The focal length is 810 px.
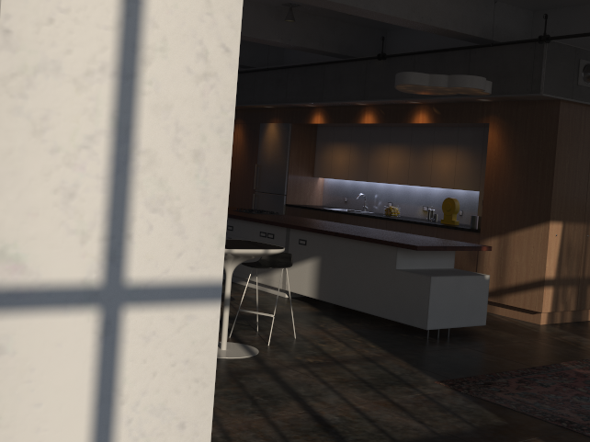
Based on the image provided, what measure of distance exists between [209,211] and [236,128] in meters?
14.2

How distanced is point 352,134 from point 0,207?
1249cm

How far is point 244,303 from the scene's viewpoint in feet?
32.1

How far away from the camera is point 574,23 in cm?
1002

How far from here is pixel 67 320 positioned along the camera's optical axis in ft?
4.25

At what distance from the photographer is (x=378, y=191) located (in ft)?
43.7

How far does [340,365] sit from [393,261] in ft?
6.69

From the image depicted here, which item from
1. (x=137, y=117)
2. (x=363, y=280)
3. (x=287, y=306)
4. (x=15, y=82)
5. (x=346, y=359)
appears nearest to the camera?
(x=15, y=82)

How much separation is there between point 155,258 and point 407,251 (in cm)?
756

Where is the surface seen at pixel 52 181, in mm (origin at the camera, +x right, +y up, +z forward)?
(-369, 61, 1259)

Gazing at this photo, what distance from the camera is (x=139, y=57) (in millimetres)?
1319

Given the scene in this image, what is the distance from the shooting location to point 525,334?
29.7ft

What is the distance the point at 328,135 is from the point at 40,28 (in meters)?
12.9

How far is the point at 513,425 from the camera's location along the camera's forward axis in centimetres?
555

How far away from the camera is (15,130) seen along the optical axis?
1220 millimetres

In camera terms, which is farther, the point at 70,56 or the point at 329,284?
the point at 329,284

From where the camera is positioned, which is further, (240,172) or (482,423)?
(240,172)

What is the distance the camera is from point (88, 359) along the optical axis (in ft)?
4.33

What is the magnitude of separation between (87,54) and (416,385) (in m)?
5.59

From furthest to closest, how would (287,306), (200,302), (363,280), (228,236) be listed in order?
(228,236)
(287,306)
(363,280)
(200,302)

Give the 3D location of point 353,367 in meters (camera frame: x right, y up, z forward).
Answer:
(0.50, -1.24, 6.95)

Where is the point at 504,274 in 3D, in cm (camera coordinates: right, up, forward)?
(263, -67, 1015)

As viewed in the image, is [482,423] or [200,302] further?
[482,423]
